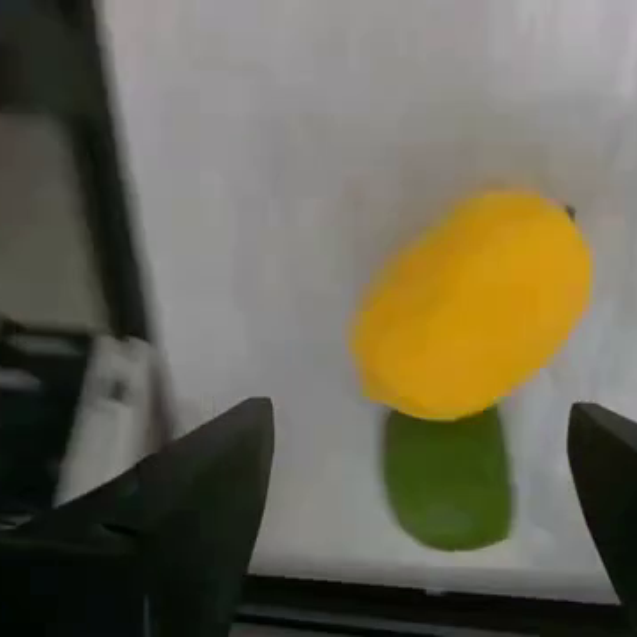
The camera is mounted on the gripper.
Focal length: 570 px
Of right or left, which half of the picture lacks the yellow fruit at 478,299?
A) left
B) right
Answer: A
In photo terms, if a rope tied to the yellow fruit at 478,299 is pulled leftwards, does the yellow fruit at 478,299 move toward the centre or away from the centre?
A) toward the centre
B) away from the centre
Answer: A
